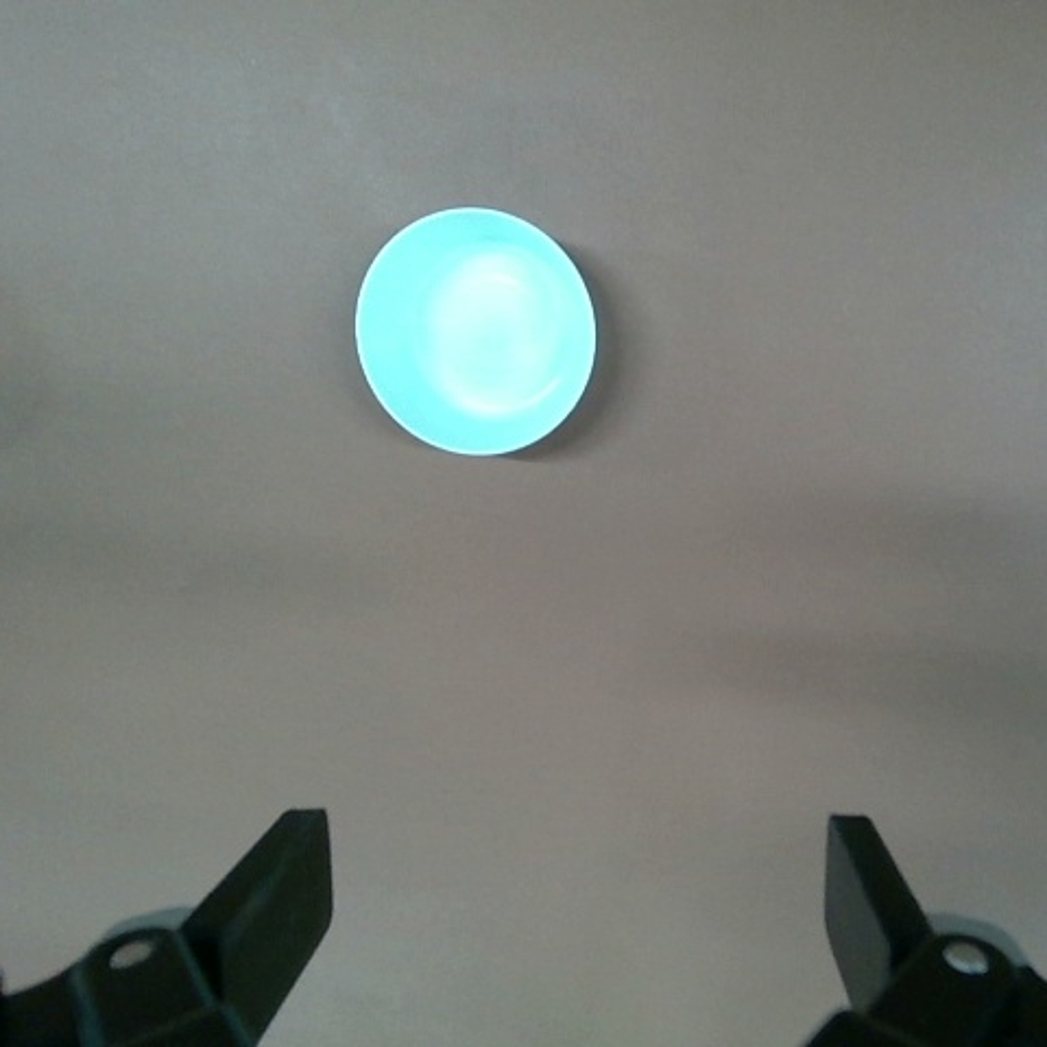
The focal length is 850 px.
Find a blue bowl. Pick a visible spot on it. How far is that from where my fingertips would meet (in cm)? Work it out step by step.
Where the fingertips would meet: pixel (586, 834), depth ≈ 16.4 cm
Blue bowl: pixel (474, 310), depth ≈ 45.3 cm
Forward = object depth - fingertip depth = 45.3 - 16.4 = 28.9 cm
Right of the fingertips ≈ -7.9 cm
Down from the fingertips ≈ -17.6 cm
Straight-line distance = √(forward² + right² + down²) = √(28.9² + (-7.9)² + (-17.6)²) = 34.7 cm
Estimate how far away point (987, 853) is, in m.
0.52
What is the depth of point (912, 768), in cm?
51.0
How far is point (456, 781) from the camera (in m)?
0.53
